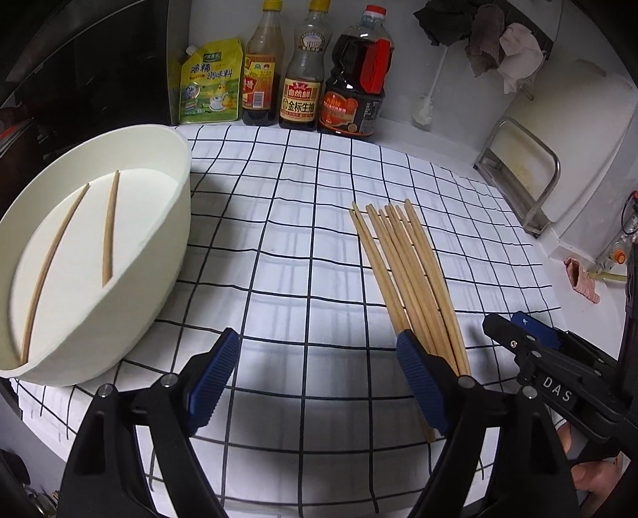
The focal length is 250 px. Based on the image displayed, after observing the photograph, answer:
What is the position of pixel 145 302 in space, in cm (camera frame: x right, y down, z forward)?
(-10.7, 2.2, 12.3)

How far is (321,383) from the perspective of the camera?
0.512ft

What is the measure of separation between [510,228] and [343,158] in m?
0.299

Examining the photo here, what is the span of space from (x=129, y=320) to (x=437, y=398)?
0.159 meters

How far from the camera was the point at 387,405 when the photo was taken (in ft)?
0.495

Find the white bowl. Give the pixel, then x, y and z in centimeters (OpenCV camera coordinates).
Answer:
(175, 223), at (-9.1, -2.8, 13.5)

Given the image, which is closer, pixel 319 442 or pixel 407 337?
pixel 407 337

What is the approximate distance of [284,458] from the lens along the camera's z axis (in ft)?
0.386

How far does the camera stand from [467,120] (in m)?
0.392

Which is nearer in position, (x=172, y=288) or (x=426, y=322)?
(x=172, y=288)

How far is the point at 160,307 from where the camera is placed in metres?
0.150

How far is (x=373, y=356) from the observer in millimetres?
174

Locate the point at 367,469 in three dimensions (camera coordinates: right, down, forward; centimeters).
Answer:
(3.2, 13.5, 11.9)

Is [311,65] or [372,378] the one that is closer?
[372,378]

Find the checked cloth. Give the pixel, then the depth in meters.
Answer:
(303,223), 0.244 meters

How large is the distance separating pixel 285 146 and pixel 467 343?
1.099 ft

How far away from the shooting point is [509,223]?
1.049 feet

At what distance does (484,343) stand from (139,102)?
0.647 meters

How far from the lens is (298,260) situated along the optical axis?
0.216 meters
